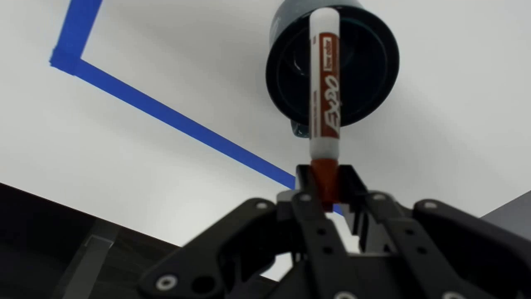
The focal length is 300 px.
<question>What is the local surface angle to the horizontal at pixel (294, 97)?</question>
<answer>48 degrees</answer>
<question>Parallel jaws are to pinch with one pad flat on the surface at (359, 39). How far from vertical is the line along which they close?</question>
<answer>56 degrees</answer>
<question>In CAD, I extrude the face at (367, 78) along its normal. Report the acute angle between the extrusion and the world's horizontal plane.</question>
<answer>36 degrees</answer>
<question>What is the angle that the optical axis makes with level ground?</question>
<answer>50 degrees</answer>
